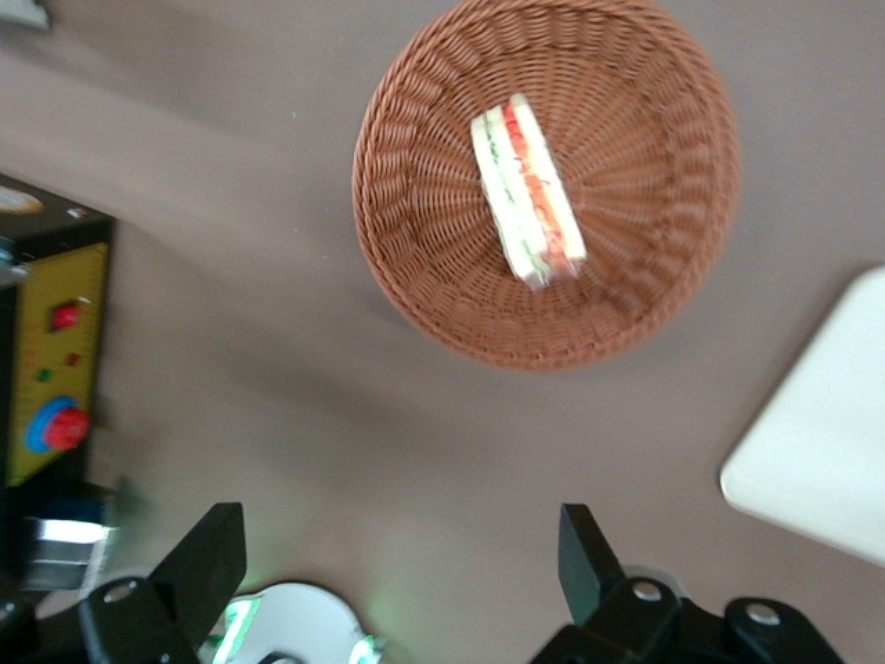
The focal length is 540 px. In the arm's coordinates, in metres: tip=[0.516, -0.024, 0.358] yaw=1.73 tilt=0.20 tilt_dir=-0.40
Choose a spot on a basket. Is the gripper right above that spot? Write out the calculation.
Basket: at (622, 89)
Where the gripper would land: (471, 271)
Offset right in the image ≈ 0.119 m
Offset up in the image ≈ 0.149 m
Image right, in the arm's axes = (cos(yaw), sin(yaw)) = (cos(1.73), sin(1.73)) = (-0.159, 0.987)
Image up, in the arm's axes = (-sin(yaw), cos(yaw)) = (-0.987, -0.159)
Move = offset right * image right + offset up * image up = 0.119 * (-0.159, 0.987) + 0.149 * (-0.987, -0.159) = (-0.166, 0.094) m
Target = tip + move = (0.516, -0.024) + (-0.166, 0.094) = (0.350, 0.070) m
Length of the move = sqrt((-0.166)^2 + 0.094^2) = 0.191 m
Lined up (within 0.02 m)? 0.191 >= 0.02, so no
